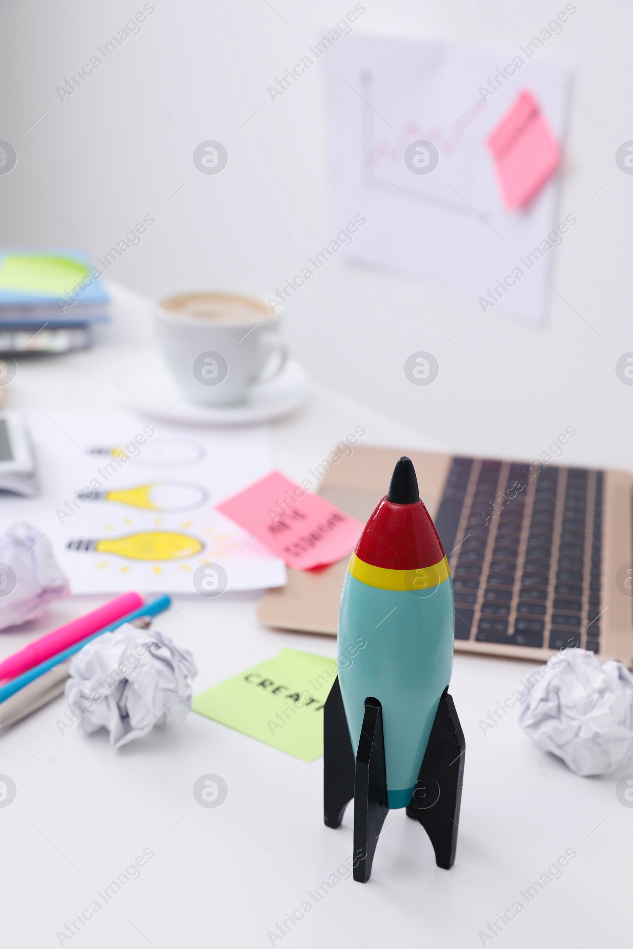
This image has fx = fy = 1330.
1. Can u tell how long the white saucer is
15.2 cm
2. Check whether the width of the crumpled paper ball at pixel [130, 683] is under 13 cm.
yes
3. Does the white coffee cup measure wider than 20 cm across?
no
